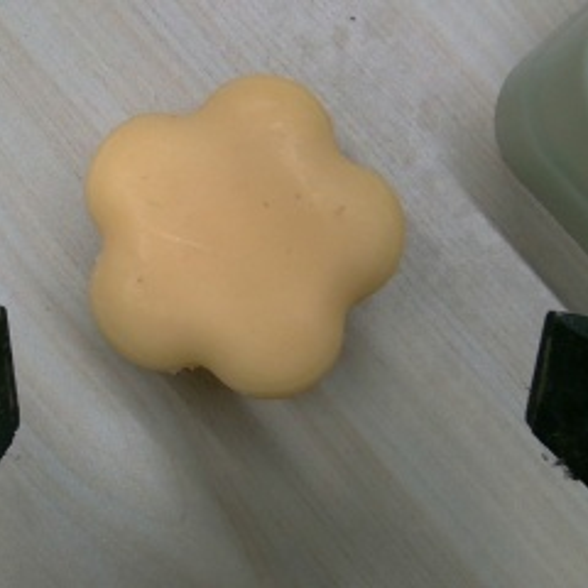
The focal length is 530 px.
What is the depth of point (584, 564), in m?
0.132
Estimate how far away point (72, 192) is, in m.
0.134
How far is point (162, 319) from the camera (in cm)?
9.9
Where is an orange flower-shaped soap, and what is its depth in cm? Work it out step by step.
Pixel: (246, 231)
Edge pixels: (143, 365), (317, 104)
Apparent size = sqrt((317 - 143)^2 + (365 - 104)^2) = 314 px
Real size: about 6.0 cm
Depth = focal length * real size / apparent size = 530 * 6.0 / 314 = 10.1 cm
